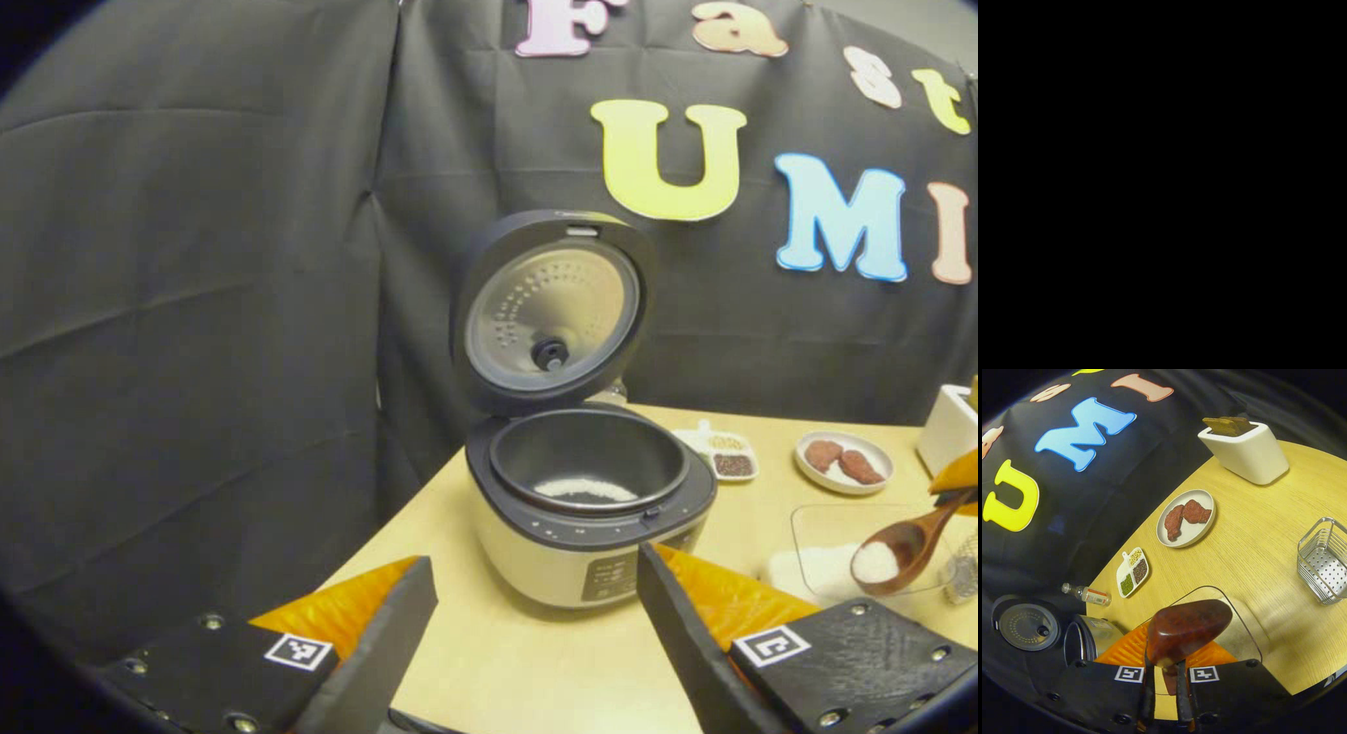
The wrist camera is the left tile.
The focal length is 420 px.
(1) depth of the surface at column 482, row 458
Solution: approximately 45.4 cm
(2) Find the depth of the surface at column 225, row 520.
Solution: approximately 68.8 cm
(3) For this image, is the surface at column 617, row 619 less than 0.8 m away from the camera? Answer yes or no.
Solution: yes
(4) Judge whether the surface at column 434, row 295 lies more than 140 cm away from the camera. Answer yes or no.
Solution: no
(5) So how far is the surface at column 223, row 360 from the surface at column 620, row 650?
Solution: approximately 81.9 cm
